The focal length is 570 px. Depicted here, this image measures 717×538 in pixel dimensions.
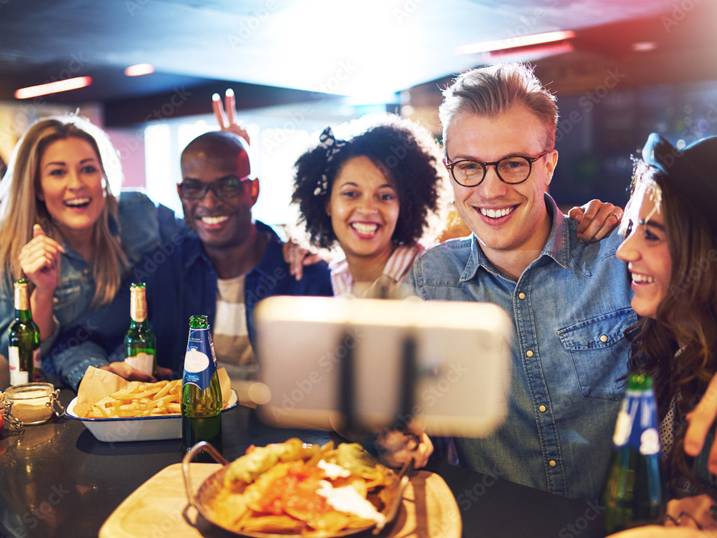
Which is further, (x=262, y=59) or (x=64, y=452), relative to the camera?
(x=262, y=59)

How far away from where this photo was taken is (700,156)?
3.28 feet

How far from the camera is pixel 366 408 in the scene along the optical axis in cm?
156

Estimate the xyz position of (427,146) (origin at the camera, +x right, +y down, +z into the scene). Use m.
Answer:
(0.25, -0.44, 2.05)

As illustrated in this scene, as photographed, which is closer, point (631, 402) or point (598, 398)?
point (631, 402)

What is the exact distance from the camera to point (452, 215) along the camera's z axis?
2376 mm

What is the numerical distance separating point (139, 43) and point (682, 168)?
13.3ft

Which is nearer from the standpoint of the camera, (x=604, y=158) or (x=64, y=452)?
(x=64, y=452)

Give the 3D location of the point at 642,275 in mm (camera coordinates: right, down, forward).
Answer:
(556, 13, 1120)

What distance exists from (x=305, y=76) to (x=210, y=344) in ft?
16.6

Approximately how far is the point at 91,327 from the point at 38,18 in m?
2.30

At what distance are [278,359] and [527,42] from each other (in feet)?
11.2

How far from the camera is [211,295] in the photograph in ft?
6.59

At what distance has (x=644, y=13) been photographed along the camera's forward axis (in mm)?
3471

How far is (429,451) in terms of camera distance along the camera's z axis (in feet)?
3.72

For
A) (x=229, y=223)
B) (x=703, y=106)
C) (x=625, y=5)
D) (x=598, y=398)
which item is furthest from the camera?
(x=703, y=106)

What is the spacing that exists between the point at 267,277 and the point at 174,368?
47 centimetres

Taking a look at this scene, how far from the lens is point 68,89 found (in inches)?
232

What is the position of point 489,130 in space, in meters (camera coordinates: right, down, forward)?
(0.33, -0.35, 1.44)

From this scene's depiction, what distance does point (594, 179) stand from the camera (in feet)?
14.2

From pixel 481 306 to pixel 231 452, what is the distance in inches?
29.2

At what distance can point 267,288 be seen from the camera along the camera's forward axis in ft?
6.42

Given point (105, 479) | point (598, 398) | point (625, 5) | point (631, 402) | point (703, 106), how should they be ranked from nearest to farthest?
point (631, 402), point (105, 479), point (598, 398), point (625, 5), point (703, 106)
